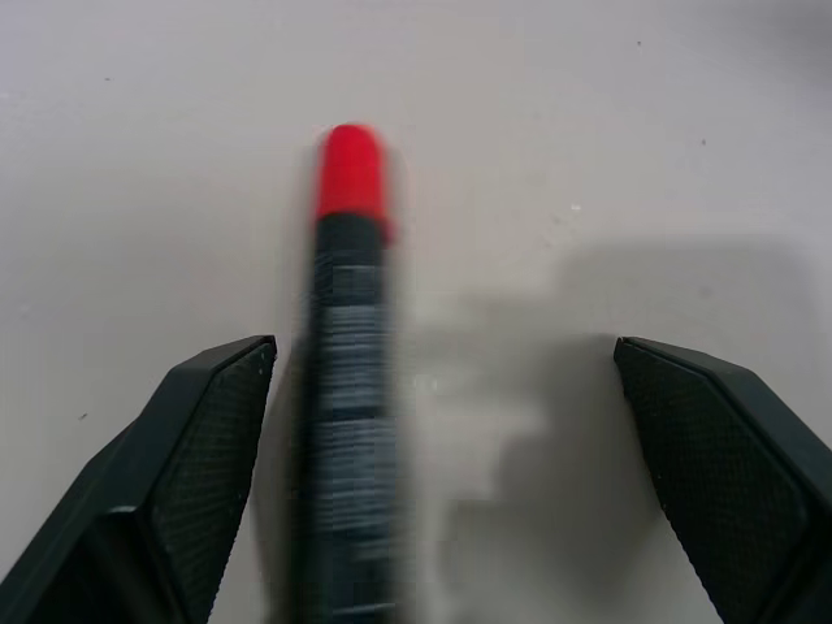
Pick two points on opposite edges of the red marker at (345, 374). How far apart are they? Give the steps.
Actual size ≈ 1.6 cm
Edges: (302, 373), (391, 376)
Size in the image = √((391 - 302)² + (376 - 373)²) = 89 px
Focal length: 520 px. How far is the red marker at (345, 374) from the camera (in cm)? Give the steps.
Depth = focal length · actual size / size in the image = 520 · 1.6 / 89 = 9.3 cm
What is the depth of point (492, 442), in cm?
9.5
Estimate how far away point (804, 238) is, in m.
0.106
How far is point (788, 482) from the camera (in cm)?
5.8
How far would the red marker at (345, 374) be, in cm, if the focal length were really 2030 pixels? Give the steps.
Depth = focal length · actual size / size in the image = 2030 · 1.6 / 89 = 36.5 cm
